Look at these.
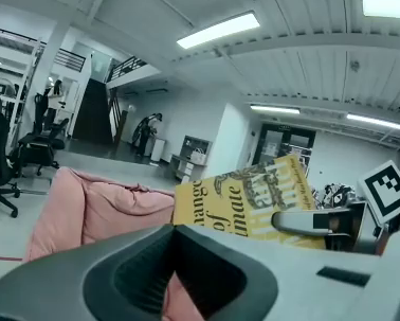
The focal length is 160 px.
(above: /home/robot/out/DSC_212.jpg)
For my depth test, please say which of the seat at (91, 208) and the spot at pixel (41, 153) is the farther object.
spot at pixel (41, 153)
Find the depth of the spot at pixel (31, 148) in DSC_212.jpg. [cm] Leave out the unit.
121
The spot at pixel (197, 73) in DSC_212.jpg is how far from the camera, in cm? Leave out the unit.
353
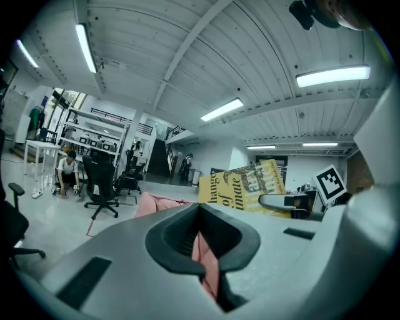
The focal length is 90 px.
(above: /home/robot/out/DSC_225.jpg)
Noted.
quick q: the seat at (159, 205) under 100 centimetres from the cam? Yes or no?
yes
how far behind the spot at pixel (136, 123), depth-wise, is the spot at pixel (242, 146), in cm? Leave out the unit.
184
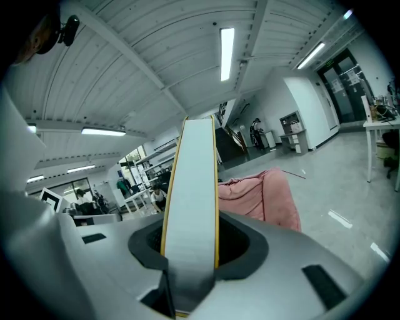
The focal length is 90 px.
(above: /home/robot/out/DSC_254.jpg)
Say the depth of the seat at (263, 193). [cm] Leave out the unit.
45
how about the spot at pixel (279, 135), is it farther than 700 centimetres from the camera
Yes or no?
no
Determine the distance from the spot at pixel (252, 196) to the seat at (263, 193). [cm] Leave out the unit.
6
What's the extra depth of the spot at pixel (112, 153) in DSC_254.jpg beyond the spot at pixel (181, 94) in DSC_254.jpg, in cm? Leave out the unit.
86
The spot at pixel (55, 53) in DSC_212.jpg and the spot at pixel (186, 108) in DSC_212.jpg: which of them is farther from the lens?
spot at pixel (186, 108) in DSC_212.jpg
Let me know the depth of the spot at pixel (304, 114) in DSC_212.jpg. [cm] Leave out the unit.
409
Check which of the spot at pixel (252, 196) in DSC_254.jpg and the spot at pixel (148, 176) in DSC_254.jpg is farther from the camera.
spot at pixel (148, 176) in DSC_254.jpg
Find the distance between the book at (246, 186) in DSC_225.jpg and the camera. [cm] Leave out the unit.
23
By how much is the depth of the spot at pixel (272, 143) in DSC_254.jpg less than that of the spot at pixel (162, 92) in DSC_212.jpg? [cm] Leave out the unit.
154
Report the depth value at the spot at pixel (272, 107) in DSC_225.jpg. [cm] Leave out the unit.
166
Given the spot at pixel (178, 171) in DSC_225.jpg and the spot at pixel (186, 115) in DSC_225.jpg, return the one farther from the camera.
spot at pixel (178, 171) in DSC_225.jpg
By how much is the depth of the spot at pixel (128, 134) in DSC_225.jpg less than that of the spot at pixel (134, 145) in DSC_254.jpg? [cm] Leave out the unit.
97
